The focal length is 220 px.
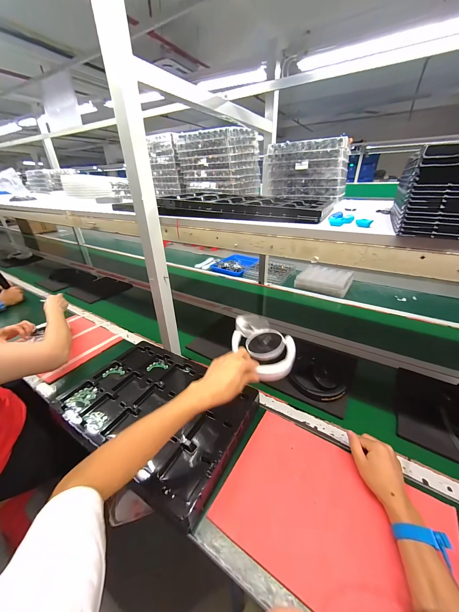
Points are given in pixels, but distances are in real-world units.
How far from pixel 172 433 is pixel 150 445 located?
0.038 metres

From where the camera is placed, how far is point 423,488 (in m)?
0.438

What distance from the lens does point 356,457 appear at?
460 mm

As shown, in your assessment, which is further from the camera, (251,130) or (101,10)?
(251,130)

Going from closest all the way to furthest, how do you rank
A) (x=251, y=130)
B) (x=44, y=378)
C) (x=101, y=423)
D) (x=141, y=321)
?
(x=101, y=423)
(x=44, y=378)
(x=251, y=130)
(x=141, y=321)

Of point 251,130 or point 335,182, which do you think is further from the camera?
point 251,130

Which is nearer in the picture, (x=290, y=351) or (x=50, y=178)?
(x=290, y=351)

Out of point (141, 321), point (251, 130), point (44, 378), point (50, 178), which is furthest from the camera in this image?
point (50, 178)

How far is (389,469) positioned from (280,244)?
1.531 feet

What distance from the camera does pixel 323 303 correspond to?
1.213m

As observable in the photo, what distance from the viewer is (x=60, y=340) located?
71.9 centimetres

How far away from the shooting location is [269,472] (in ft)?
1.568

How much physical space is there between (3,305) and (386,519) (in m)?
1.615

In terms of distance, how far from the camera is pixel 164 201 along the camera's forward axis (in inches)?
22.71

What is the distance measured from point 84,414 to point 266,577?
49.1 cm

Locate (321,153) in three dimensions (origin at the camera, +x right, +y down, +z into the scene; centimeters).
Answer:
(29.2, -48.3, 71.0)

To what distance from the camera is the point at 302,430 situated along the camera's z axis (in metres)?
0.544

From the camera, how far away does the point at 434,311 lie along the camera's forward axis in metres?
1.287

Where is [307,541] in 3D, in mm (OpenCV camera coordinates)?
(133, 400, 382)

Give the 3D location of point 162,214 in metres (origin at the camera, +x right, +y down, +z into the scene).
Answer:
(-0.173, -0.236, 0.579)

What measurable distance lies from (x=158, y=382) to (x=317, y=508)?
17.55 inches

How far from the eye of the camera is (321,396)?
60.8 centimetres

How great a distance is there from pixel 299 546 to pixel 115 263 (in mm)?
2692
